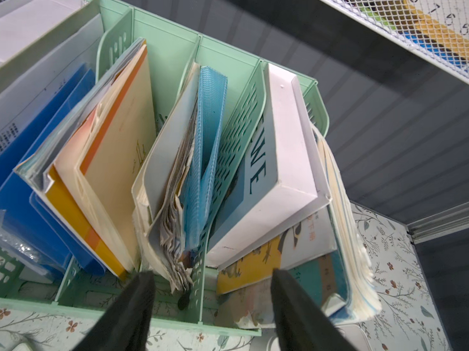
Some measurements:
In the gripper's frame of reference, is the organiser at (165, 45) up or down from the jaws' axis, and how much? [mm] The gripper should go 87mm up.
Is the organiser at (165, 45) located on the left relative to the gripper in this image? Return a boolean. true
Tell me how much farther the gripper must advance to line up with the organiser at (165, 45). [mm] 235mm along the approach axis.
